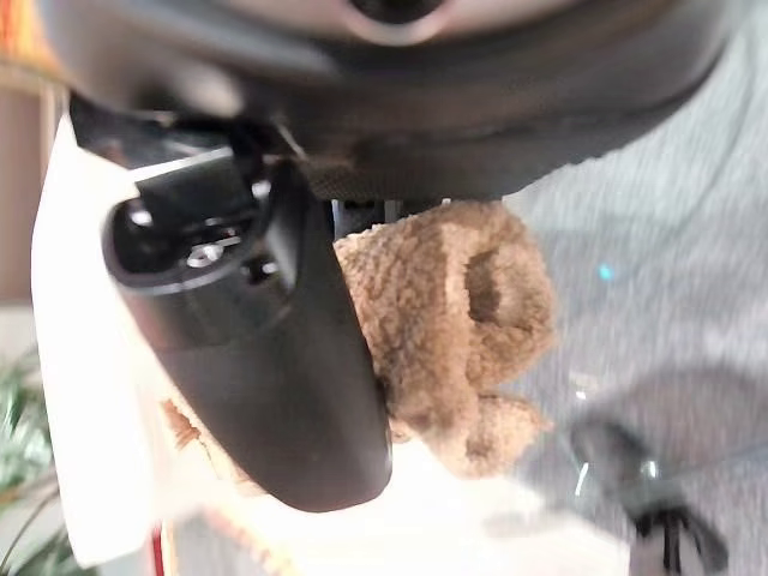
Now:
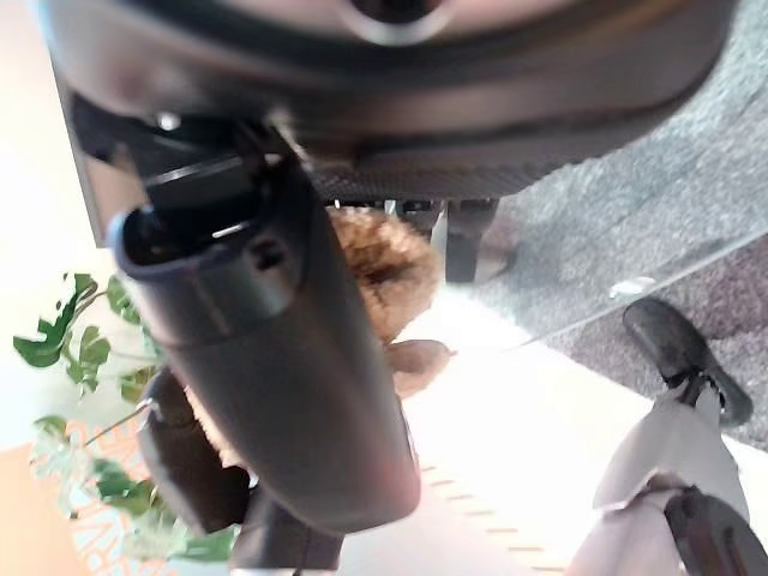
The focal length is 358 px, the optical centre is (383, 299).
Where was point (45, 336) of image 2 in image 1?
out of view
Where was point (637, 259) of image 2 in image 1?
[585, 367]
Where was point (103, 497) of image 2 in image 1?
out of view
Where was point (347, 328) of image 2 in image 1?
on the gripper
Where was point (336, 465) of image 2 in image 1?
moved
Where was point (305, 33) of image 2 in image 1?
on the gripper
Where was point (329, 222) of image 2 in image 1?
on the gripper
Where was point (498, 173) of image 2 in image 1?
on the gripper
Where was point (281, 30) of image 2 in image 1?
on the gripper
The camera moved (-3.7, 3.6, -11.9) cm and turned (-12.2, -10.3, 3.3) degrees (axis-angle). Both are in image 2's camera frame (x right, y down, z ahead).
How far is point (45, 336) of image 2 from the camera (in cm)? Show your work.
In image 1: out of view, so can't triangulate
Depth ≈ 113.7 cm
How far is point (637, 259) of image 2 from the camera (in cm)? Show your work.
In image 1: (585, 367)
Lens distortion: small
Without the rotation = (585, 367) rotated by (12.2, 10.3, -3.3) degrees = (678, 279)
Shift in x = 678 - 637 = 41 px
Pixels from centre = 678 - 383 = 295 px
Depth = (focal length * move right - pixels from centre * move ahead) / shift = (358 * (-3.7) - 295 * (-11.9)) / 41 = (-1324.6 - (-3510.5)) / 41 = 2185.9 / 41 = 53.3 cm
